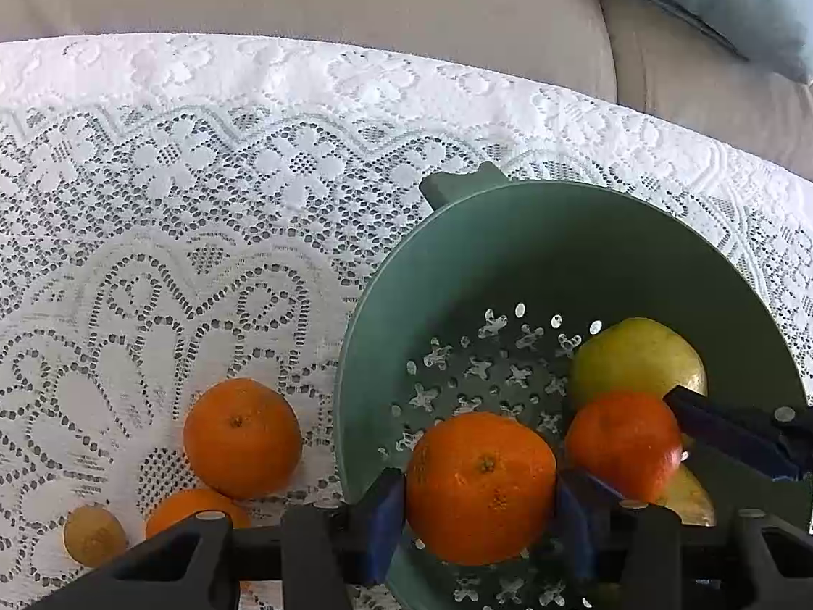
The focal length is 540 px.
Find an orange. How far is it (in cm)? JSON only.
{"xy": [480, 477], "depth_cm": 13.5}
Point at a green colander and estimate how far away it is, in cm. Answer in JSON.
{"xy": [476, 313], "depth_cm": 25.7}
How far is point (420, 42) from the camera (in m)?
0.34
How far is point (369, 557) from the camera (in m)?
0.10
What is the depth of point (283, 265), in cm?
24.7
